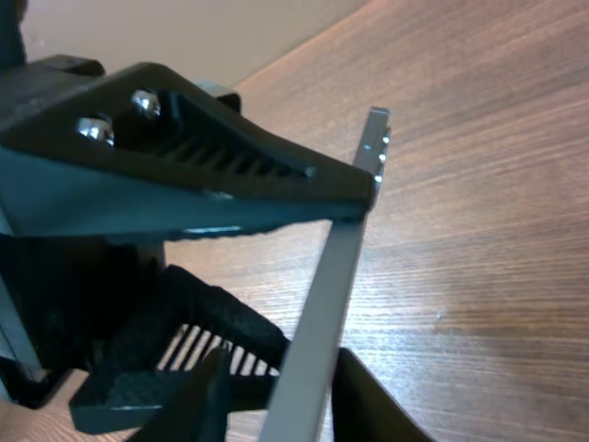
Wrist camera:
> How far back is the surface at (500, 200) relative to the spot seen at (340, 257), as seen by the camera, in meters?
0.165 meters
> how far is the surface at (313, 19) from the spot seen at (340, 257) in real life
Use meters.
0.490 meters
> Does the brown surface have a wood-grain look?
Yes, it does
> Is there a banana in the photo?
No, there is no banana in view.
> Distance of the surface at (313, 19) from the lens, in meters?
0.503 meters
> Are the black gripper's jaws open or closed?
Open
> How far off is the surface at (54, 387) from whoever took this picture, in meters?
0.128 meters
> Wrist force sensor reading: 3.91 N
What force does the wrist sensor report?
3.91 N
